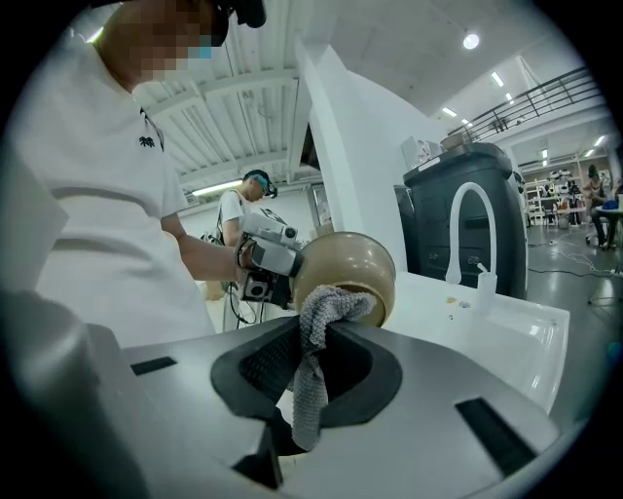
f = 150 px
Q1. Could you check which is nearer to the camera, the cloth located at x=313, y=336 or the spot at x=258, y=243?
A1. the cloth located at x=313, y=336

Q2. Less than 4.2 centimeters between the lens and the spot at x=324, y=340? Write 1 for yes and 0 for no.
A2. 0

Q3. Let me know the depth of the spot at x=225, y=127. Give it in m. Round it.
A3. 1.49 meters

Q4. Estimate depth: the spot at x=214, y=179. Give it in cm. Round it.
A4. 256 centimeters

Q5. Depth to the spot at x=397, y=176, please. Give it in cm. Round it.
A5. 172 centimeters

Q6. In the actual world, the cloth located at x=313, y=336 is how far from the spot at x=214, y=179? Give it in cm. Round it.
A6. 347 centimeters

